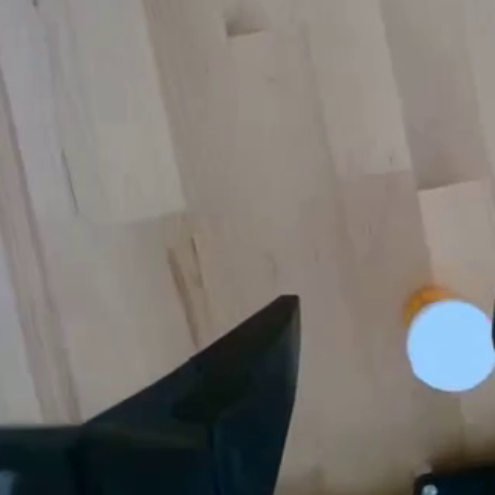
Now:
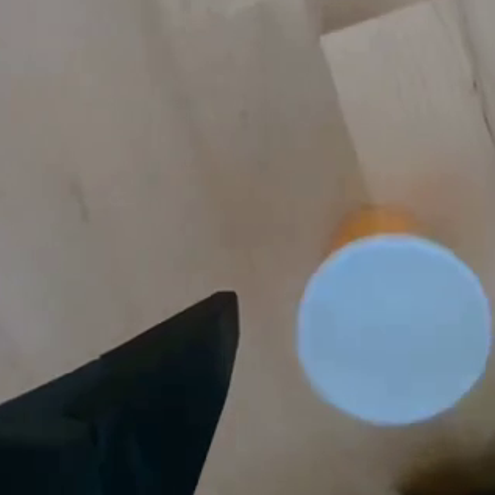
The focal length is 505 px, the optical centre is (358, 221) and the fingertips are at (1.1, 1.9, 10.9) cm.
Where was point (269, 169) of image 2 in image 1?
[379, 260]
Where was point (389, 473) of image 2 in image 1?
[426, 451]
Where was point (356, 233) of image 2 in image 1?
[430, 299]
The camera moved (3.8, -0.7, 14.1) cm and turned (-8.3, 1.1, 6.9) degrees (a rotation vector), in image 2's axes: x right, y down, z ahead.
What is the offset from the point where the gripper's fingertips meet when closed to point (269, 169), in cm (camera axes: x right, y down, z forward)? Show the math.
Match in image 1: (379, 260)
Lens distortion: small
Corrected for the turn = (379, 260) rotated by (8.3, -1.1, -6.9) degrees = (369, 185)
Parallax in x = 369 - 269 = 100 px
Pixels from centre = 369 - 358 = 11 px
Depth = (focal length × move right - pixels from centre × move ahead) / parallax = (505 × 3.8 - 11 × 14.1) / 100 = (1919 - 155.1) / 100 = 1763.9 / 100 = 17.6 cm
Right of the camera = (x - centre x) × depth / focal length = (269 - 358) × 17.6 / 505 = -3.1 cm
Down from the camera = (y - centre y) × depth / focal length = (169 - 221) × 17.6 / 505 = -1.8 cm
Offset = (right, down, depth) - fingertips = (-3.1, -1.8, 17.6) - (1.1, 1.9, 10.9) = (-4.2, -3.7, 6.7) cm
If I closed now, would that point be between the fingertips? no
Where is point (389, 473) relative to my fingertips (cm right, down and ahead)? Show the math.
Match in image 1: (426, 451)
Lens distortion: small
Corrected for the turn = (426, 451) rotated by (8.3, -1.1, -6.9) degrees = (434, 359)
Parallax in y = 359 - 473 = -114 px
Pixels from centre = 359 - 221 = 138 px
Depth = (focal length × move down - pixels from centre × move ahead) / parallax = (505 × (-0.7) - 138 × 14.1) / (-114) = (-353.5 - 1945.8) / (-114) = -2299.3 / (-114) = 20.2 cm
Right of the camera = (x - centre x) × depth / focal length = (389 - 358) × 20.2 / 505 = 1.2 cm
Down from the camera = (y - centre y) × depth / focal length = (473 - 221) × 20.2 / 505 = 10.1 cm
Offset = (right, down, depth) - fingertips = (1.2, 10.1, 20.2) - (1.1, 1.9, 10.9) = (0.1, 8.2, 9.3) cm
If I closed now, would that point be between the fingertips? no
